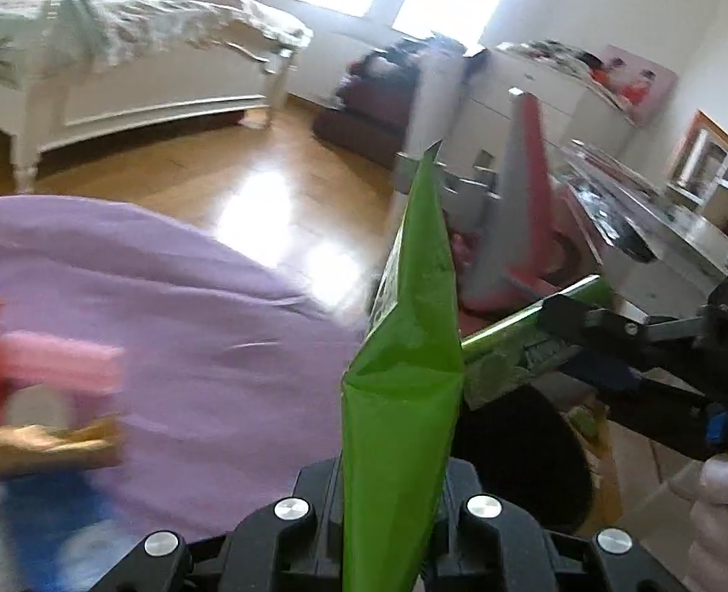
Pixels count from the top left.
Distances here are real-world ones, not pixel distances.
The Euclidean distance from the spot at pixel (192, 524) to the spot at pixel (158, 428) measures 6cm.
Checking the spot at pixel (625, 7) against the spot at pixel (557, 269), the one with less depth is the spot at pixel (557, 269).
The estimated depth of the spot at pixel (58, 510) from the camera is 12cm.
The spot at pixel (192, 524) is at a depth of 16cm.
